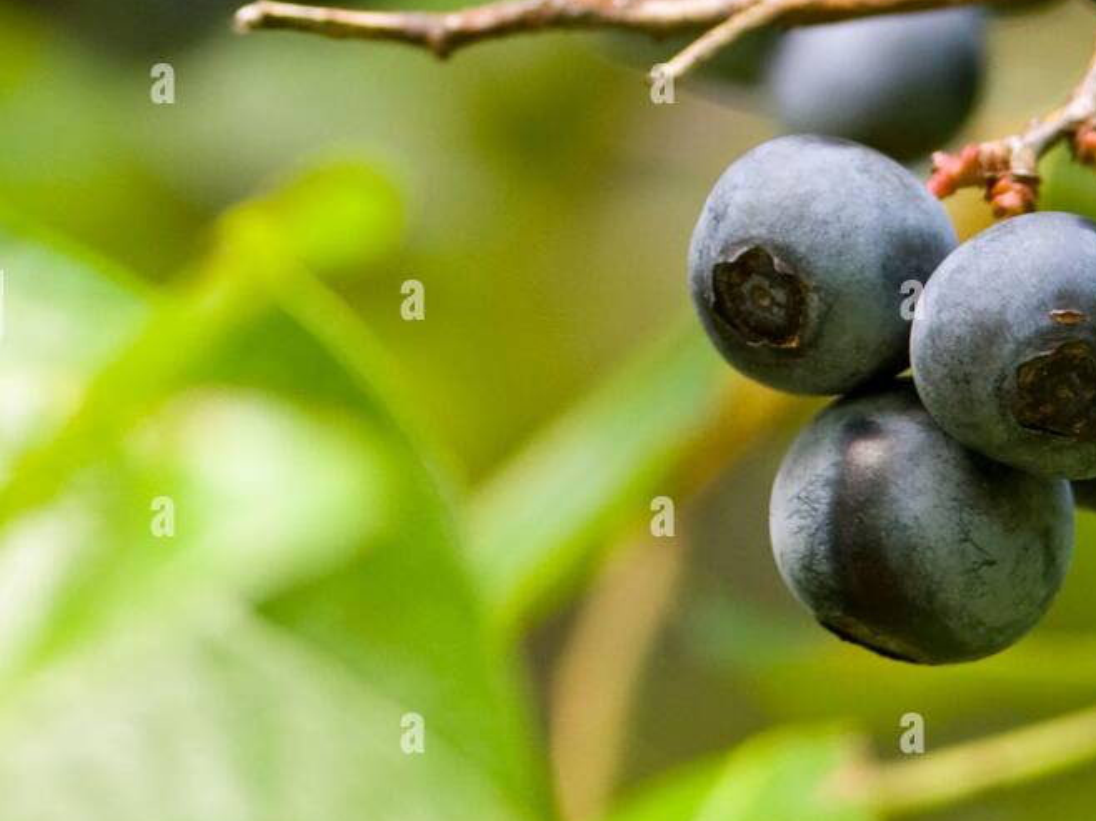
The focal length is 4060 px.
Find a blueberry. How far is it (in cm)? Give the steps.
Position in the image: (915, 535)
Edges: (782, 468), (1051, 603)
Size in pixels = √((1051 − 782)² + (603 − 468)²) = 301 px
True size ≈ 1.1 cm
Depth = focal length × true size ÷ size in pixels = 4060 × 1.1 ÷ 301 = 14.8 cm
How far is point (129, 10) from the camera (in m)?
0.266
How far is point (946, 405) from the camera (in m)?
0.150
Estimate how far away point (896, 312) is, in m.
0.154
